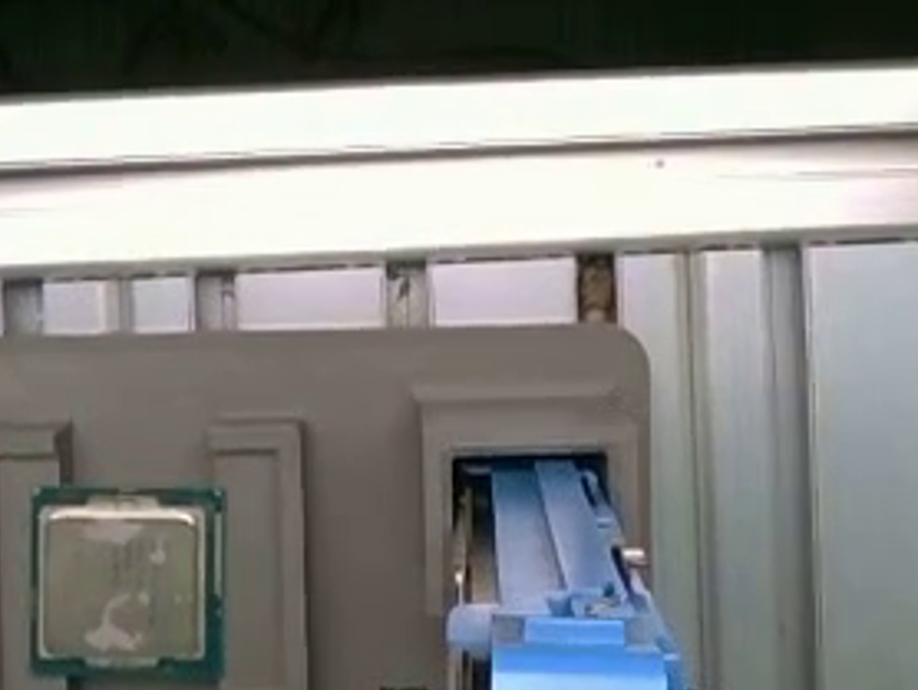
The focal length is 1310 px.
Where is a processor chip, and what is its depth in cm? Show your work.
Position in the image: (120, 556)
Endpoints: (34, 582), (219, 582)
Span in pixels = 219 - 34 = 185 px
Actual span ≈ 3.6 cm
Depth = focal length · actual span / span in pixels = 1310 · 3.6 / 185 = 25.5 cm
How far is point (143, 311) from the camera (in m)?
0.272
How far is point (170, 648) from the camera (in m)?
0.256
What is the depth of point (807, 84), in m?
0.277
